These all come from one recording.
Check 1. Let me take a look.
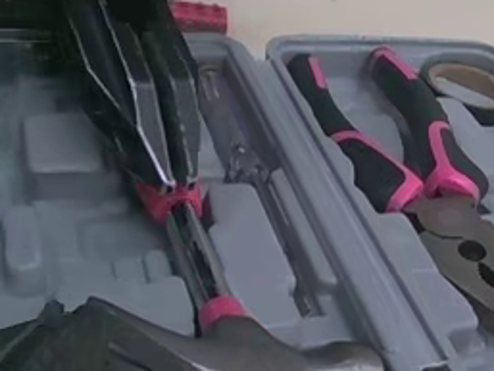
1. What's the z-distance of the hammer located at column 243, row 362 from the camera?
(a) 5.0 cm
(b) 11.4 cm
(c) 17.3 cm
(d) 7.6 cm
c
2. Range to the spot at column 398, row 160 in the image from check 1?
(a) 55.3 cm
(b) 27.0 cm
b
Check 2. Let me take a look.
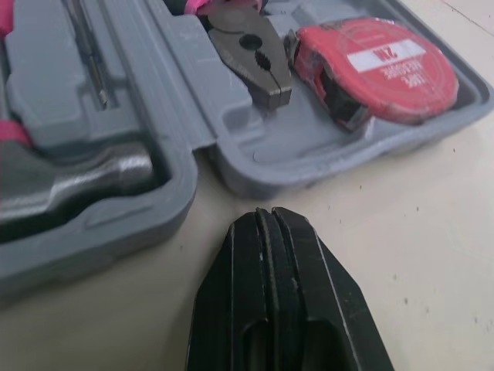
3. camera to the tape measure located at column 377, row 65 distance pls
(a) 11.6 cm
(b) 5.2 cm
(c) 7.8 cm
a
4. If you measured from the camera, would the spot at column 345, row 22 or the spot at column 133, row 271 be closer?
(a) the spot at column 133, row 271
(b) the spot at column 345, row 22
a
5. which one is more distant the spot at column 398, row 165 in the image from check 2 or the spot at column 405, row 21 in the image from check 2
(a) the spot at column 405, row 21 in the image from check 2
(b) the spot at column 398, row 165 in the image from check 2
a
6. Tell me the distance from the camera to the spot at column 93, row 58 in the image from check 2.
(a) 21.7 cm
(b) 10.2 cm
b
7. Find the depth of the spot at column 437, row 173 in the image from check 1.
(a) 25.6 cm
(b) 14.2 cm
a
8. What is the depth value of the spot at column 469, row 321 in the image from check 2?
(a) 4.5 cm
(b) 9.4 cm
b
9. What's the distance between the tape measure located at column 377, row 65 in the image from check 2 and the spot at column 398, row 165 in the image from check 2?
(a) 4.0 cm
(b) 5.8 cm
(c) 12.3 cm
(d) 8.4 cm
a
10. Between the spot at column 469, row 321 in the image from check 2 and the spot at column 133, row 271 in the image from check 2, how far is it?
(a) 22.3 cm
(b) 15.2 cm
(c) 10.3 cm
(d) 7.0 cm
c
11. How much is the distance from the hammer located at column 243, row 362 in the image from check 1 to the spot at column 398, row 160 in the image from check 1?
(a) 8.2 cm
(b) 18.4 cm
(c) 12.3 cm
c
